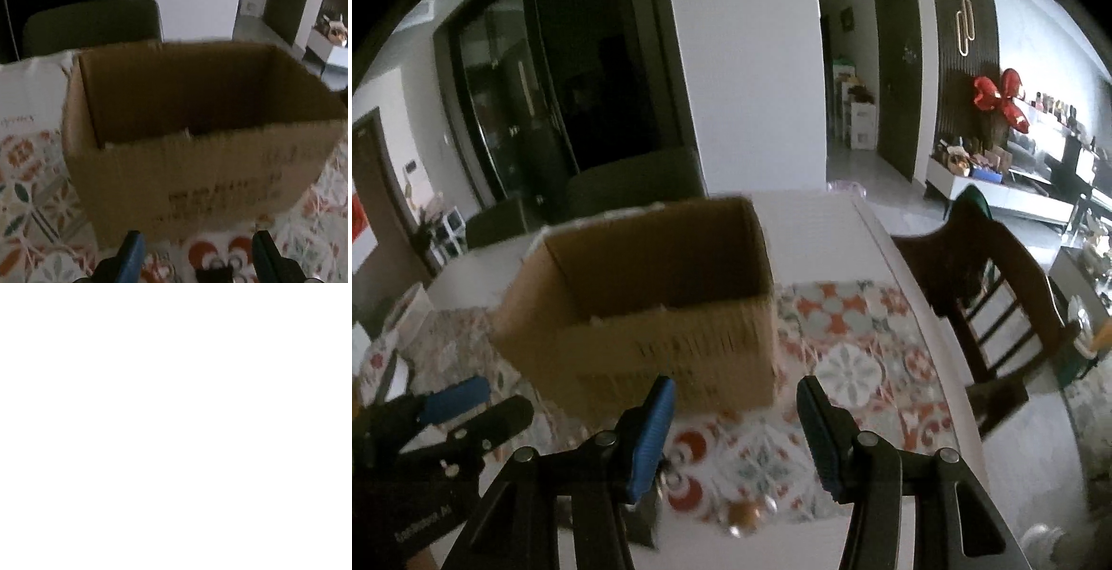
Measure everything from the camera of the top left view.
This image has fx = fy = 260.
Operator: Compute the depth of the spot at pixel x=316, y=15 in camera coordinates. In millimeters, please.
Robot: The photo places the spot at pixel x=316, y=15 at a depth of 1995 millimetres.
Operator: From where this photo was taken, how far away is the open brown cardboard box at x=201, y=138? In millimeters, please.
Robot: The open brown cardboard box at x=201, y=138 appears at a camera distance of 152 millimetres.
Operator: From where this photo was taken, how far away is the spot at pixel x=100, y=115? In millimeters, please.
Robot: The photo places the spot at pixel x=100, y=115 at a depth of 293 millimetres.
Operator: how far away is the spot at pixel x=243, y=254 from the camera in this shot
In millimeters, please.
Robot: From where the picture was taken, the spot at pixel x=243, y=254 is about 246 millimetres away.
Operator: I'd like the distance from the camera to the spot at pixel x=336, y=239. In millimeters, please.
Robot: The spot at pixel x=336, y=239 sits 254 millimetres from the camera.
